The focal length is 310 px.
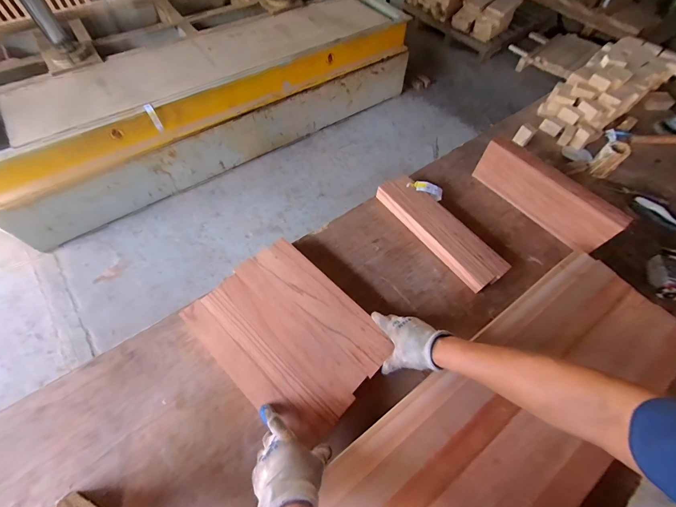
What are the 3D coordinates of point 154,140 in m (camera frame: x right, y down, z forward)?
(-0.879, -0.545, 1.489)

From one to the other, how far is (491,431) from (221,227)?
151.5cm

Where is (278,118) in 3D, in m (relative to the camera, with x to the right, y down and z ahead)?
(-0.343, -0.787, 1.789)

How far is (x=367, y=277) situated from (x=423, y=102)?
1723 millimetres

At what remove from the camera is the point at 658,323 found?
599 mm

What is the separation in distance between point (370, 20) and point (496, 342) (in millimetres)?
1728

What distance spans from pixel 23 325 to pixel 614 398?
2020mm

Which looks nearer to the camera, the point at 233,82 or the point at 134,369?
the point at 134,369

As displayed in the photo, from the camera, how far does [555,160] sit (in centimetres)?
90.9

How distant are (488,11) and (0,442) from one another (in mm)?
2782

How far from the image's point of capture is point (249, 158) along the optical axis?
1.860 meters

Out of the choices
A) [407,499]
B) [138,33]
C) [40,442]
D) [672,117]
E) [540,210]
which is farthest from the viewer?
[138,33]

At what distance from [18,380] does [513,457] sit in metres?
1.849

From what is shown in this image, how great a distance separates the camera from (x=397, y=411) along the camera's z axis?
0.533 m

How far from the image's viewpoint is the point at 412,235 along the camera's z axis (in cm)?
82.2

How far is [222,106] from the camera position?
1575mm

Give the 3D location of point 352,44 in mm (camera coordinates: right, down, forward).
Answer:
(79, -1121, 1645)

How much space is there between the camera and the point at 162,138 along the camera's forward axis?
58.86 inches

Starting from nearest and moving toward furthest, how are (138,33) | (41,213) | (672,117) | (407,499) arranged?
(407,499) → (672,117) → (41,213) → (138,33)

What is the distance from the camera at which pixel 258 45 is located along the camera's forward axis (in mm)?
1582

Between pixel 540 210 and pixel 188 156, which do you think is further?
pixel 188 156

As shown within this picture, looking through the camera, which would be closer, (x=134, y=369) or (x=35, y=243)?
(x=134, y=369)

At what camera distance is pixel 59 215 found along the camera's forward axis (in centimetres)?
150.3
